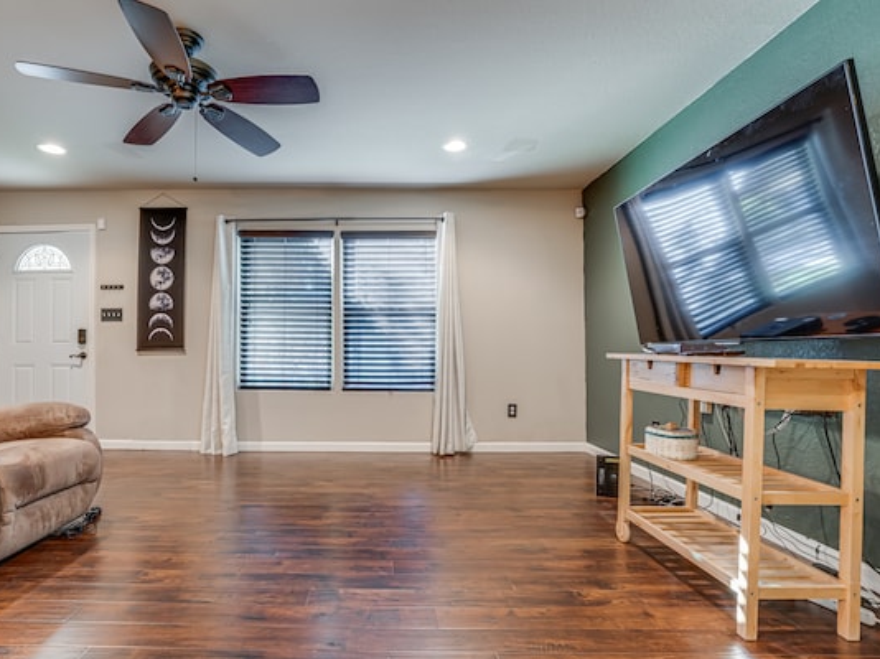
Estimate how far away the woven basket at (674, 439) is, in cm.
199.9
